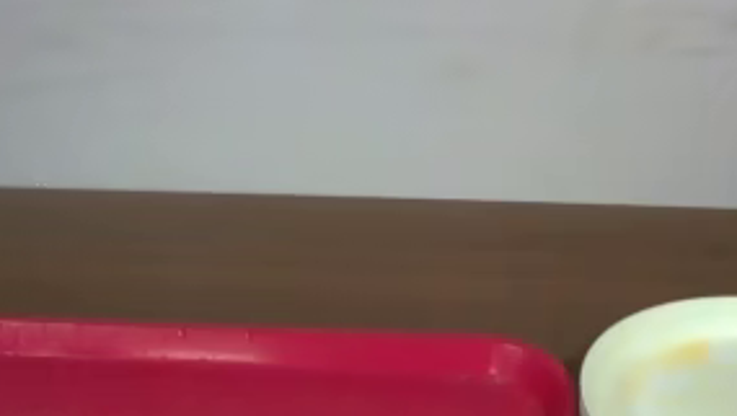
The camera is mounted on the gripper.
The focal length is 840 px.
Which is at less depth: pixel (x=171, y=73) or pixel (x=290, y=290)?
pixel (x=290, y=290)
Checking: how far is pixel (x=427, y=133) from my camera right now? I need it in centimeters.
61.7
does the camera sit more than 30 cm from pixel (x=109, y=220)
Yes.
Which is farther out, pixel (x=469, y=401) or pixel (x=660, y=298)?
pixel (x=660, y=298)
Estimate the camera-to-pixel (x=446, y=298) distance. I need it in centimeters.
49.5
